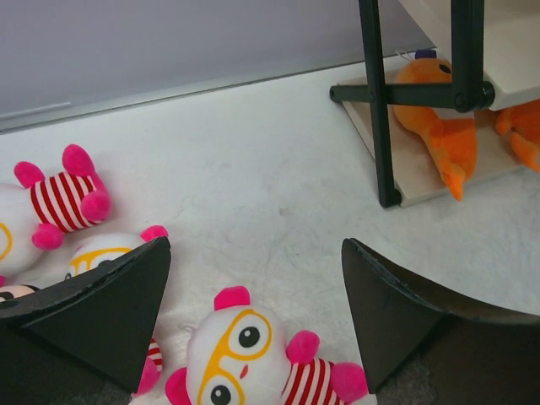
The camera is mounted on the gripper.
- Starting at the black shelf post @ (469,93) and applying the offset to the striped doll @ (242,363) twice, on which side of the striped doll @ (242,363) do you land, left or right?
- left
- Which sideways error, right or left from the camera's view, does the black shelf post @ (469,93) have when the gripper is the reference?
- right
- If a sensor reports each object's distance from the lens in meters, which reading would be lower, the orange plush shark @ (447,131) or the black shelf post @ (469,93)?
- the black shelf post
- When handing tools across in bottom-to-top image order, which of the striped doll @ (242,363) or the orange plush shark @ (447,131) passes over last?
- the orange plush shark
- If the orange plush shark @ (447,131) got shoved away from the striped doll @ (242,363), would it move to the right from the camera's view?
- yes
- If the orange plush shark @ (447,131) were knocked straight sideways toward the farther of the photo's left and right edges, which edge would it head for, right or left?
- left
